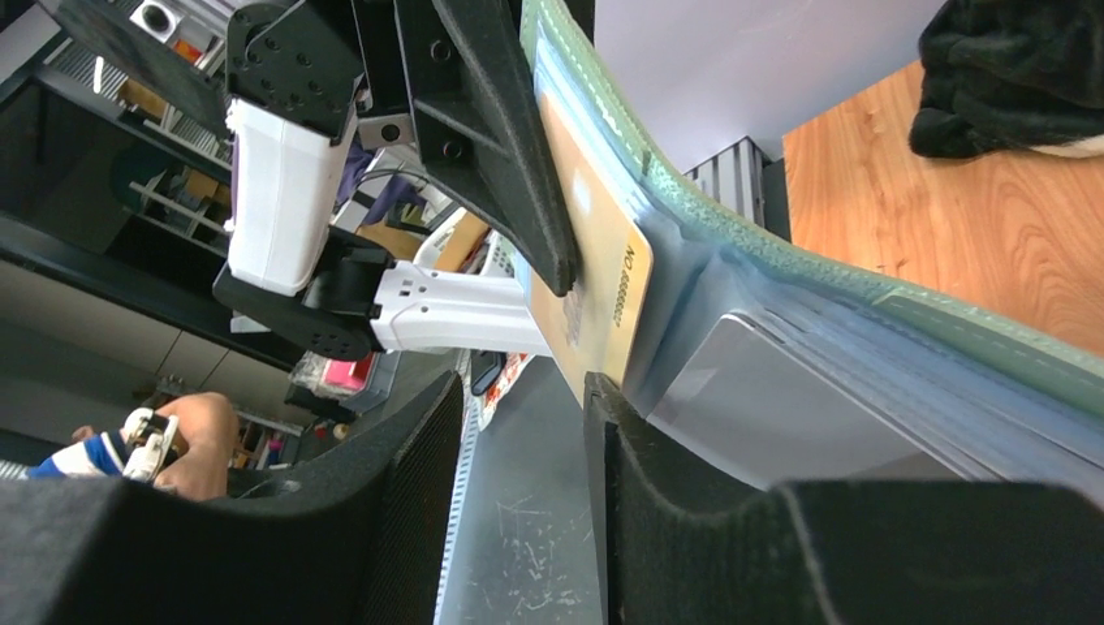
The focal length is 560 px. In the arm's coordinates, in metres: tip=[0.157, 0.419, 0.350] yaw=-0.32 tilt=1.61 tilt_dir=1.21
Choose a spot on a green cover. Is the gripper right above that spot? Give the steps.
Green cover: at (1060, 370)
Spot straight below the gripper: (952, 624)
Offset right in the image ≈ 0.097 m
Offset up in the image ≈ -0.035 m, ignoring height (the point only appears above the landing spot because of the viewpoint)
Image right, in the arm's axes = (cos(yaw), sin(yaw)) = (cos(-0.32), sin(-0.32)) = (0.949, -0.315)
Image up, in the arm's axes = (-sin(yaw), cos(yaw)) = (0.315, 0.949)
Move = offset right × image right + offset up × image up = 0.097 × (0.949, -0.315) + (-0.035) × (0.315, 0.949) = (0.081, -0.064) m
New position = tip + move = (0.157, 0.419) + (0.081, -0.064) = (0.238, 0.355) m
Distance to move = √(0.081² + (-0.064)²) = 0.103 m
Lined up (within 0.02 m)? 0.103 ≥ 0.02, so no
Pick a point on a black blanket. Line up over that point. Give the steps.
Black blanket: at (1009, 51)
Spot straight below the gripper: (952, 624)
Offset right in the image ≈ 0.198 m
Offset up in the image ≈ 0.287 m
Image right, in the arm's axes = (cos(yaw), sin(yaw)) = (cos(-0.32), sin(-0.32)) = (0.949, -0.315)
Image up, in the arm's axes = (-sin(yaw), cos(yaw)) = (0.315, 0.949)
Move = offset right × image right + offset up × image up = 0.198 × (0.949, -0.315) + 0.287 × (0.315, 0.949) = (0.278, 0.210) m
New position = tip + move = (0.157, 0.419) + (0.278, 0.210) = (0.435, 0.629) m
Distance to move = √(0.278² + 0.210²) = 0.348 m
Already lined up (within 0.02 m)? 0.348 ≥ 0.02, so no
